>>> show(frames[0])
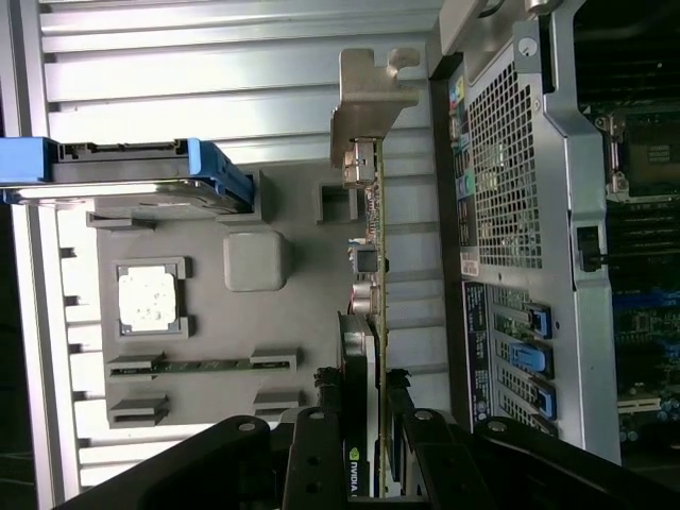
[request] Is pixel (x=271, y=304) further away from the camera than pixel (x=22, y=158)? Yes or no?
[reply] yes
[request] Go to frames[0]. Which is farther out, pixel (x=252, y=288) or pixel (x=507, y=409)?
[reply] pixel (x=507, y=409)
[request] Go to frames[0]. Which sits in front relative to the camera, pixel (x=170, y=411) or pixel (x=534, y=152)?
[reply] pixel (x=534, y=152)
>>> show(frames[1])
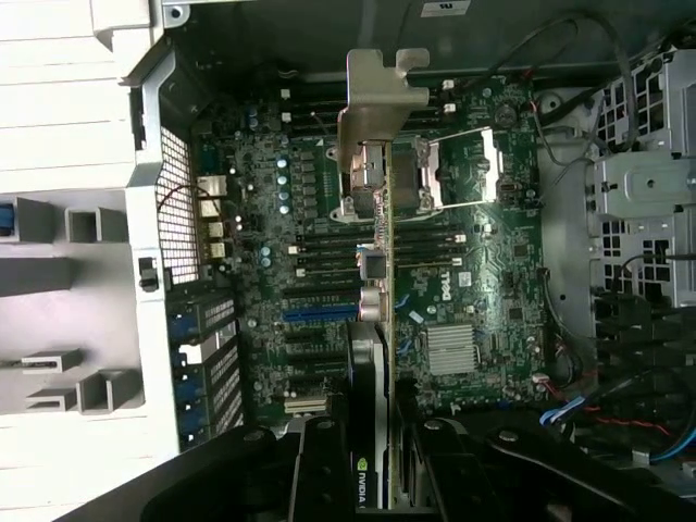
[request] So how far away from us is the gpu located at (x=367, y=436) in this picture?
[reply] 5.4 inches
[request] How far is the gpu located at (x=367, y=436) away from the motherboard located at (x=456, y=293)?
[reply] 10.8 inches
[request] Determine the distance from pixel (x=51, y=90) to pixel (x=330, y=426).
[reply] 17.7 inches
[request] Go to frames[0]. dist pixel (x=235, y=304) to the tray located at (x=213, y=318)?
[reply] 0.8 inches
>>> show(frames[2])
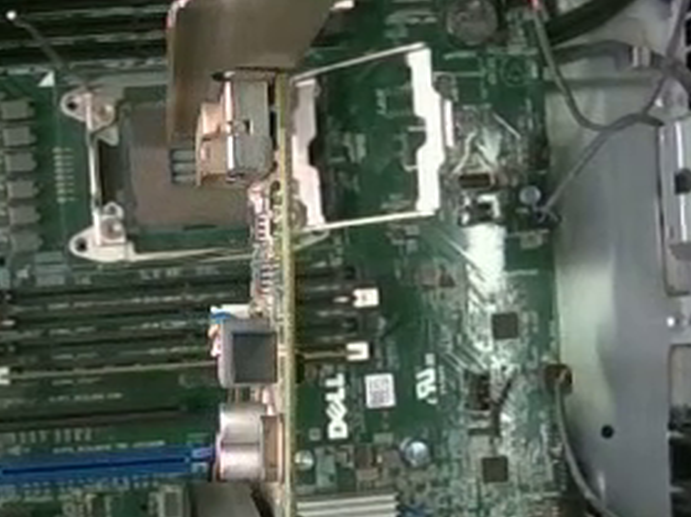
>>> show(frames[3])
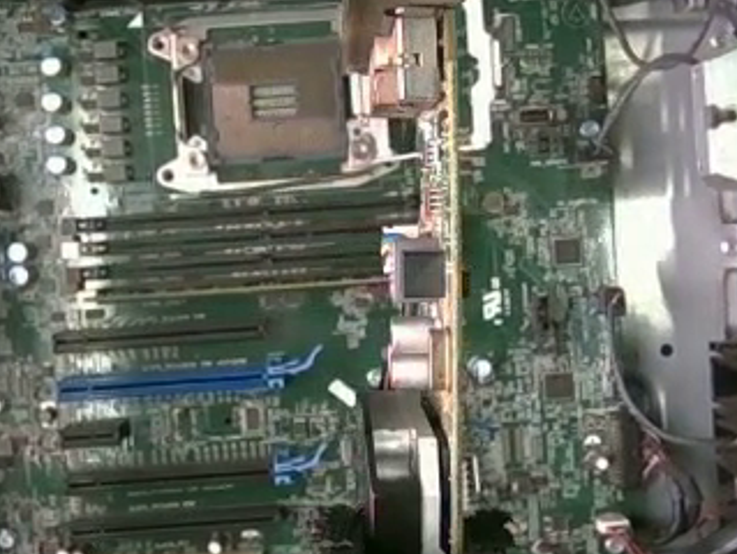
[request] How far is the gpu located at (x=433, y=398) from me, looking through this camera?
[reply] 6.0 inches
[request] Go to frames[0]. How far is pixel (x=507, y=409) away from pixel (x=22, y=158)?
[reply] 13.1 inches
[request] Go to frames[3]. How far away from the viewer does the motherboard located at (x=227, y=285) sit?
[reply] 15.3 inches
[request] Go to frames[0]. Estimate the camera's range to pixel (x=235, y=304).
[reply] 13.4 inches
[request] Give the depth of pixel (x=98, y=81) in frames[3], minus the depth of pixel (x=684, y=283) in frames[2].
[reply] -2.4 inches
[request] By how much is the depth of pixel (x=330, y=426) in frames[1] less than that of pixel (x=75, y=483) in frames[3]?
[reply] 11.0 inches
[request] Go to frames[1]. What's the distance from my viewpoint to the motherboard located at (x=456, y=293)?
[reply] 15.5 inches
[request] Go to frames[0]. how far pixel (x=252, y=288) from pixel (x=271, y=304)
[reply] 5.6 inches
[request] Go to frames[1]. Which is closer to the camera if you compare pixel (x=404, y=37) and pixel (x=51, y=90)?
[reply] pixel (x=404, y=37)
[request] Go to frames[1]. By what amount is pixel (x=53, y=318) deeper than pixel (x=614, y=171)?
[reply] 3.4 inches
